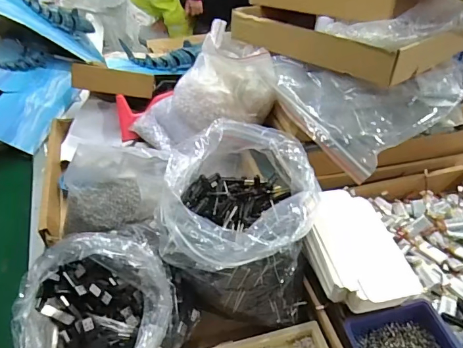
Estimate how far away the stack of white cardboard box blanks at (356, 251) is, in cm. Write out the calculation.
Opposite edges: (322, 191), (392, 307)
Physical size ≈ 17.8 cm
Apparent size = √((392 - 322)² + (307 - 191)²) = 135 px
Focal length ≈ 410 px
Distance = focal length · physical size / apparent size = 410 · 17.8 / 135 = 54.1 cm
